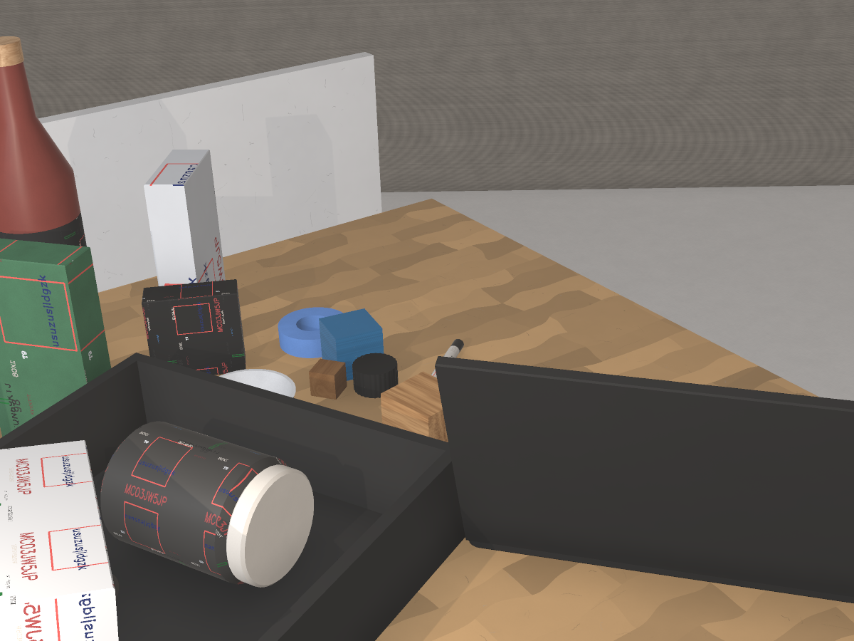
Report the depth value at pixel (209, 170). I need it in mm. Just the number.

1116

Tell me the distance from the camera to the box at (196, 325). I need it in mm. Just the number.

1062

Is pixel (225, 246) nearer to the camera than the cap at (374, 374), or the other way round?

cap at (374, 374)

distance camera pixel (149, 309)
I need it in mm. Just the number.

1048

In this photo, does pixel (116, 441) lie less than 2000 mm from the point the shot was taken from? Reply YES or NO.

YES.

I'd like the distance from the camera to pixel (199, 294). I need it in mm. Just the number.

1055

Order pixel (61, 182) and pixel (345, 6) by distance to the camera: which is closest?

pixel (61, 182)

